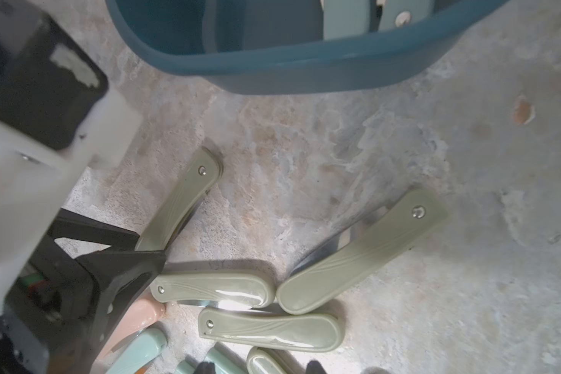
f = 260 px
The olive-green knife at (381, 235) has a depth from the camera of 13.9 centimeters.
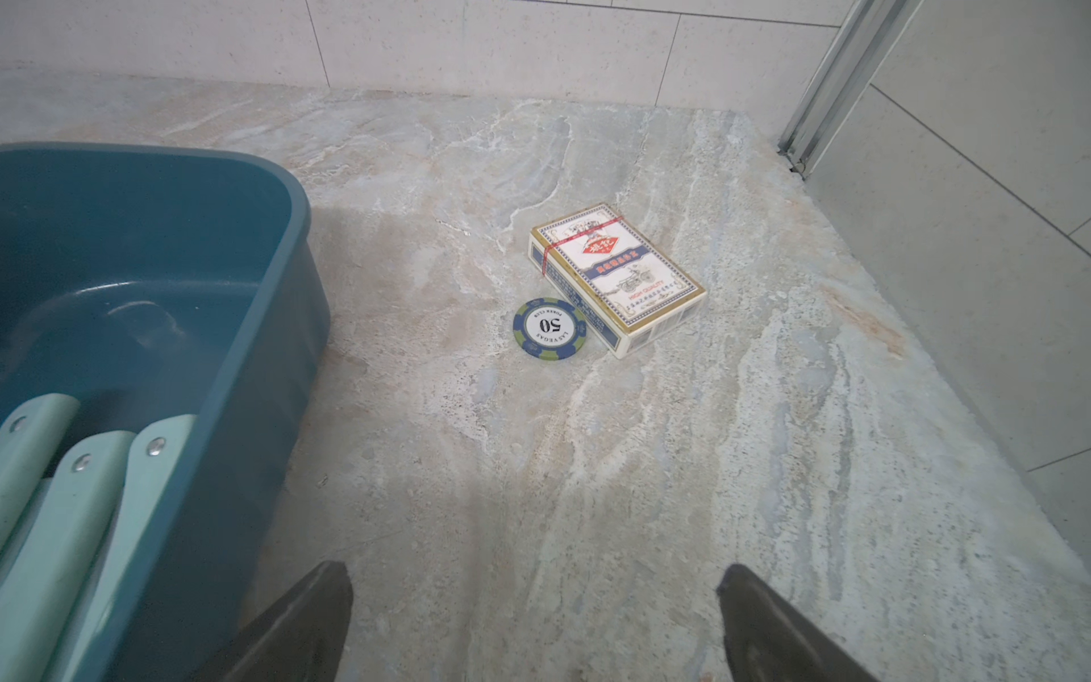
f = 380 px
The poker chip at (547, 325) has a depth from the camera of 20.8 centimeters.
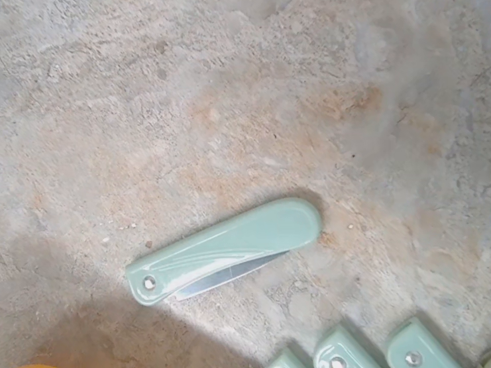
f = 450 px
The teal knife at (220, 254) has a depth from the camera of 21.5 centimeters.
